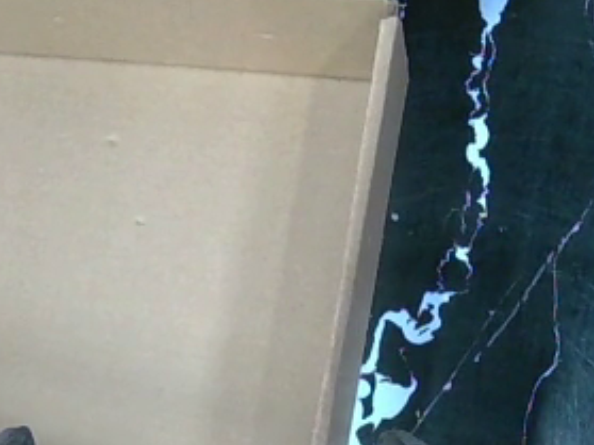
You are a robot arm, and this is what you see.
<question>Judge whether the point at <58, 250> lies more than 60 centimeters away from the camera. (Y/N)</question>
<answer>N</answer>
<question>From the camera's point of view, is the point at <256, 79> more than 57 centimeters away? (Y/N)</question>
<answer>N</answer>
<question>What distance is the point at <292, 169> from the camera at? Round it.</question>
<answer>33 centimeters</answer>
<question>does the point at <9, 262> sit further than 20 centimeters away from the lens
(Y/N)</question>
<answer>Y</answer>
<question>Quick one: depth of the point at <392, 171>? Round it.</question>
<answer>32 centimeters</answer>
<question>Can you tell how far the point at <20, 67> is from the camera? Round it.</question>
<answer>36 centimeters</answer>
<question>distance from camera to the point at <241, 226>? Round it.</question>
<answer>33 centimeters</answer>
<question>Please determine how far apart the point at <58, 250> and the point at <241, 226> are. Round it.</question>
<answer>8 centimeters</answer>
